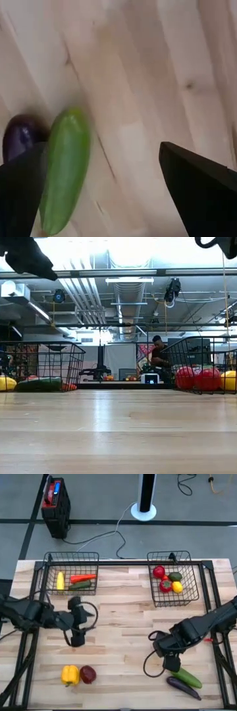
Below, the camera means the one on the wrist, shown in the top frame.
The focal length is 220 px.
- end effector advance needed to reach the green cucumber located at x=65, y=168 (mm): 86
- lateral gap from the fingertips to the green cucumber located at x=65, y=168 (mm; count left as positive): +33
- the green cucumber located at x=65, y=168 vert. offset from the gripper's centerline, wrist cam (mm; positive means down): +67
